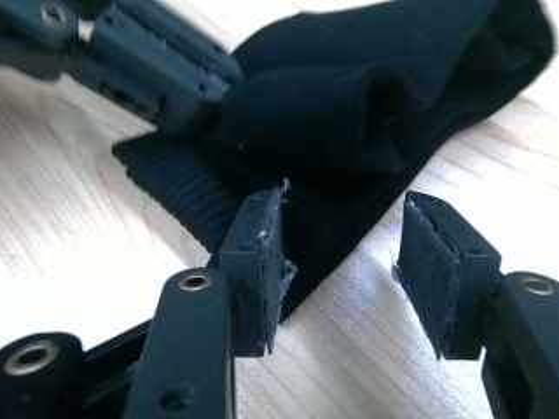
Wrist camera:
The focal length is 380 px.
So how far is the ribbed cuff at <179, 191> from point <325, 309> in meters?
0.054 metres

So how far is point <338, 147> from point <324, 44> in meters?
0.038 metres

So how far is point <137, 334> from point <180, 274> in meters?
0.012 metres

So how far is point <217, 376> from point <381, 370> in meters?
0.068 metres

Report the depth value at the ribbed cuff at <179, 191>. Give it in meters.
0.110 metres

